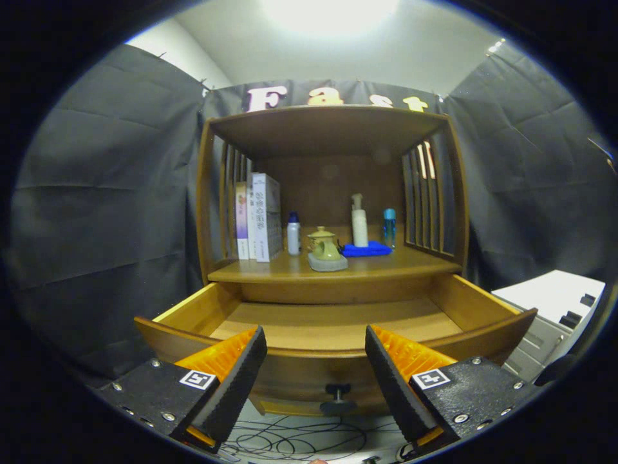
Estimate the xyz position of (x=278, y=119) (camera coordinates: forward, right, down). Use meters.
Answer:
(0.404, -0.070, -0.287)

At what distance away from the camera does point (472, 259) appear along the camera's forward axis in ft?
3.039

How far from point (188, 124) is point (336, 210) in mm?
1109

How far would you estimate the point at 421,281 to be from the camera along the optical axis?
1.439 ft

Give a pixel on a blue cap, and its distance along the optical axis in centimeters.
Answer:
(293,218), 59.4 centimeters

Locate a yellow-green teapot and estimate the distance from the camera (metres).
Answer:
(325, 248), 0.435 metres

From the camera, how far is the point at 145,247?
2.483 feet

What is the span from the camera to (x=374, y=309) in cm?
42.6

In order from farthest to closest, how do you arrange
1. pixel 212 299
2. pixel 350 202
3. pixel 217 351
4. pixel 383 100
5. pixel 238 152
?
pixel 383 100 → pixel 350 202 → pixel 238 152 → pixel 212 299 → pixel 217 351

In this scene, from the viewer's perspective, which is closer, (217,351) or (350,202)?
(217,351)

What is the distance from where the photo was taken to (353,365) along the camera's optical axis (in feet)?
0.457

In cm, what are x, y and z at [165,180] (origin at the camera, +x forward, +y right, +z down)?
(86.9, -73.4, -31.2)

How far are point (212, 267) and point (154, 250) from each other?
25.70 inches

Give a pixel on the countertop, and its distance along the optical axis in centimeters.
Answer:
[257, 270], 43.0 centimeters

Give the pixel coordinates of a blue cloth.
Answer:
(367, 249)

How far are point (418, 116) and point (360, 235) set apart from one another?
0.411 m

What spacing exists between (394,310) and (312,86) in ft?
4.946

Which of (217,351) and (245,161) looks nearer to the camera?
(217,351)

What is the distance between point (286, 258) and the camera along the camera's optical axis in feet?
1.803

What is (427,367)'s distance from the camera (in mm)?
70

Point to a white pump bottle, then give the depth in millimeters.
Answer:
[359,222], 613 millimeters

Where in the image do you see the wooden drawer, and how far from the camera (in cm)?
(476, 316), 23.4 cm

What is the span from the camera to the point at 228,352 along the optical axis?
0.326 ft
